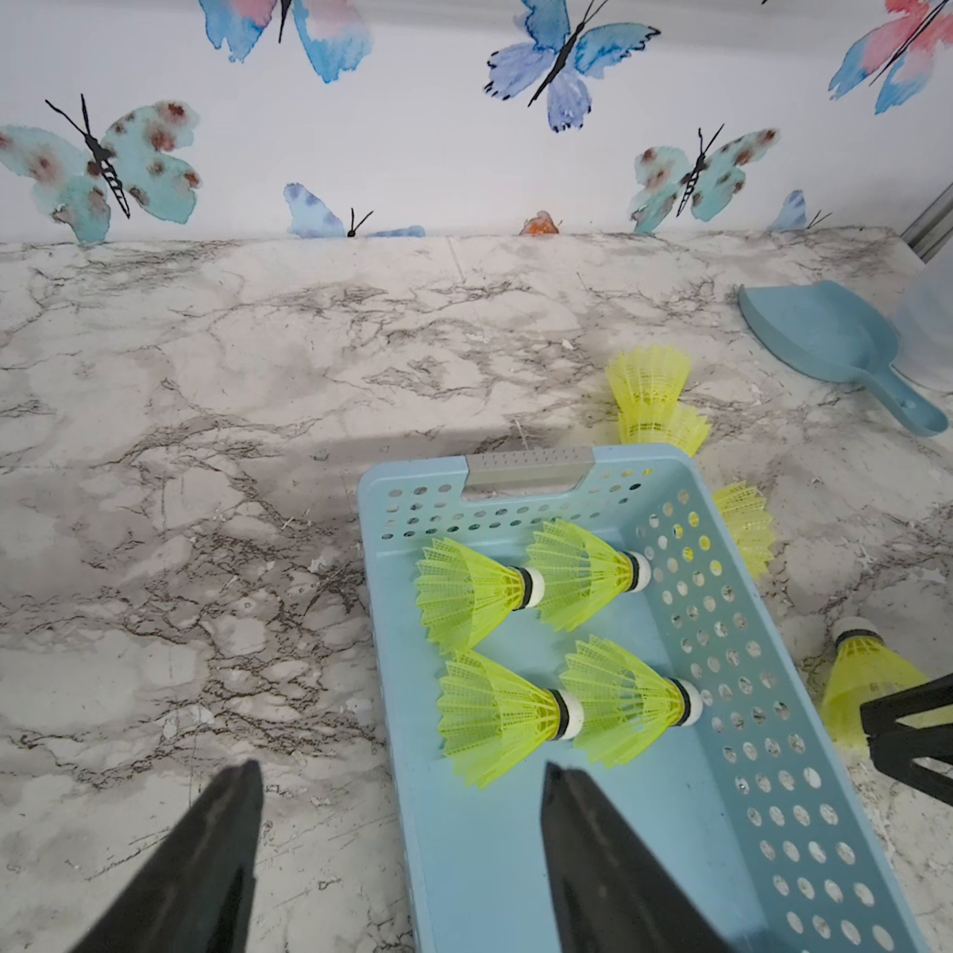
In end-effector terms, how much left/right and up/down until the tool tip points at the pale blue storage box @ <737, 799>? 19.4 cm to the right / 20.0 cm down
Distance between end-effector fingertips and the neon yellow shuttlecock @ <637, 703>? approximately 25.3 cm
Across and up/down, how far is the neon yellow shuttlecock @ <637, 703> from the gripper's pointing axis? 13.4 cm to the right / 14.9 cm down
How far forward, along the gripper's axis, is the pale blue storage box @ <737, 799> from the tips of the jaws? approximately 13.5 cm
